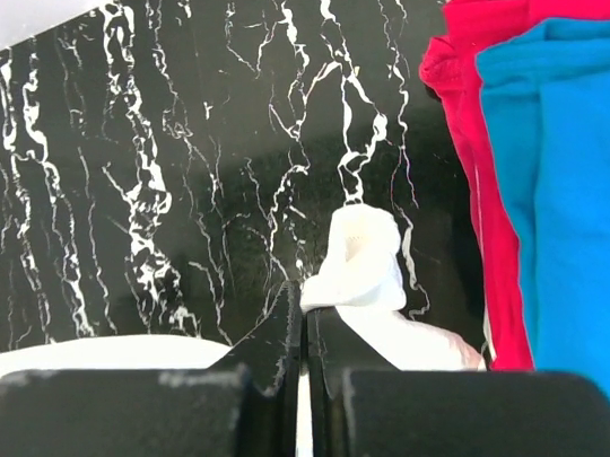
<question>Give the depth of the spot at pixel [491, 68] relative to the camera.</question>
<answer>Looks like 225 mm.</answer>
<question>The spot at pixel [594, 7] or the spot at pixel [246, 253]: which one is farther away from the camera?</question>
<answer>The spot at pixel [246, 253] is further away.</answer>
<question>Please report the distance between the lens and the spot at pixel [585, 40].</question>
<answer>Close to 198 mm.</answer>
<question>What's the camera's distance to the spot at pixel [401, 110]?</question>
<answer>It's roughly 343 mm from the lens.</answer>
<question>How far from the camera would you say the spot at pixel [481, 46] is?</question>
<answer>The depth is 243 mm.</answer>
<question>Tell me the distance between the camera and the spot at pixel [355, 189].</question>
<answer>It's about 360 mm away.</answer>
